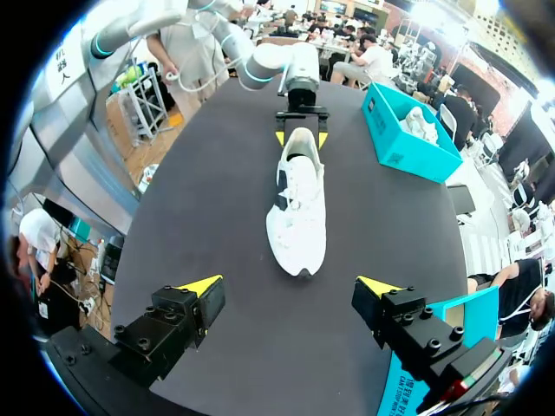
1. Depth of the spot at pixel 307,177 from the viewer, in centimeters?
It's about 30.9cm away.
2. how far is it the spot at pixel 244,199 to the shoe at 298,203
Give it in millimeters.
I get 141mm.
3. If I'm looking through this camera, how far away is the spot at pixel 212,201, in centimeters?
Estimated at 38.3cm.
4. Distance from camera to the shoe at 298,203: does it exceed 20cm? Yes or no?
Yes.
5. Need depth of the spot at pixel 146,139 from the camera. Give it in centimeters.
Its depth is about 149.0cm.
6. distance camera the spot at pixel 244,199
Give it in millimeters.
I'd say 393mm.
